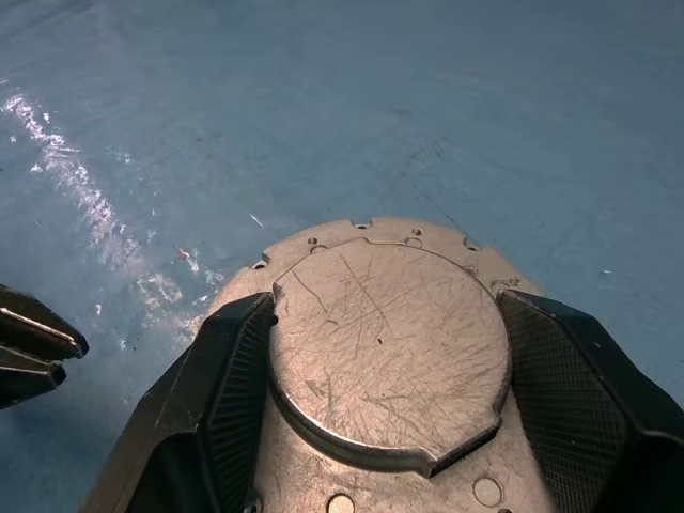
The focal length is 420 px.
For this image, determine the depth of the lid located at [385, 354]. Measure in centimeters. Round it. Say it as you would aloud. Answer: nine centimetres
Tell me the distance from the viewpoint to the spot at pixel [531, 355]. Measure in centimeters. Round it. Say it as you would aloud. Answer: eight centimetres
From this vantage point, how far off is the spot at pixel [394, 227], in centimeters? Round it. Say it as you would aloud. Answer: twelve centimetres
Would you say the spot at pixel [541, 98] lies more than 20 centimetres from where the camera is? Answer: yes
